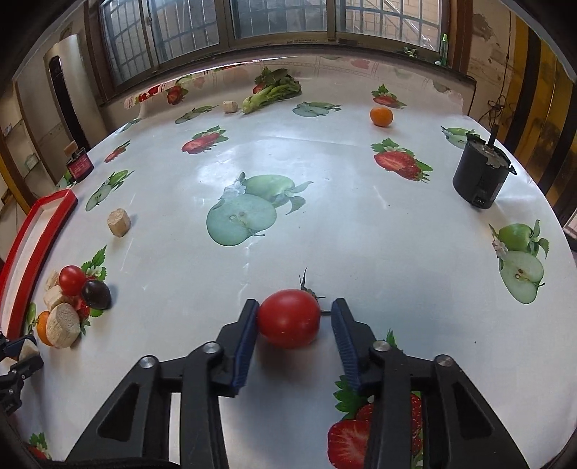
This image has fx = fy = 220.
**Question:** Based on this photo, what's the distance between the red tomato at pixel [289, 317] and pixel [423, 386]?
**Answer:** 6.9 cm

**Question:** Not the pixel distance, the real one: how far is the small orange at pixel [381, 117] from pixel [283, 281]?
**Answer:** 28.6 cm

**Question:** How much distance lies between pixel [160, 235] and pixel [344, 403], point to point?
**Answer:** 19.4 cm

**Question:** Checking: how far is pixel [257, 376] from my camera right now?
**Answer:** 10.9 cm

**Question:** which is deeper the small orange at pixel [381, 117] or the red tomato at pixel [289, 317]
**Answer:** the small orange

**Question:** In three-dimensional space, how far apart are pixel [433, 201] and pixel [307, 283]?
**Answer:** 15.1 cm

